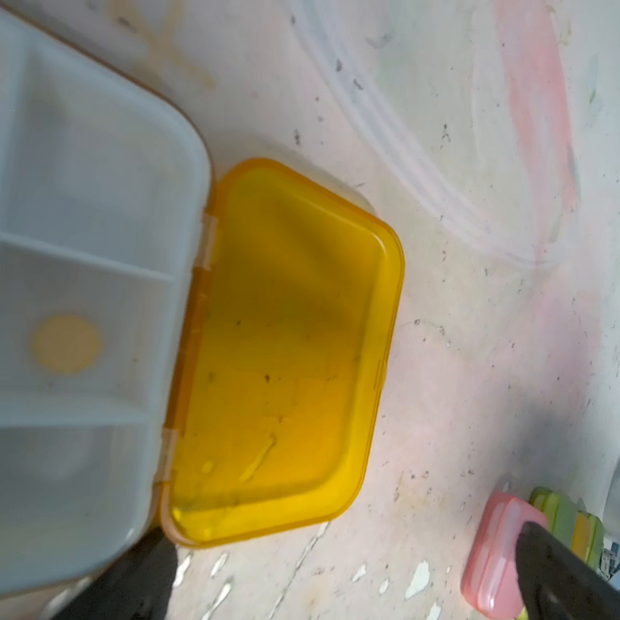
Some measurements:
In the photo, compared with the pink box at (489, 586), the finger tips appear higher.
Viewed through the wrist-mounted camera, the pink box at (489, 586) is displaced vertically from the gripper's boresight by 0.14 m down.
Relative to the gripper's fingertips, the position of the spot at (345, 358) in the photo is higher.
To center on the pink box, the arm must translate right.
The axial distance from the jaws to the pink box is 0.06 m.
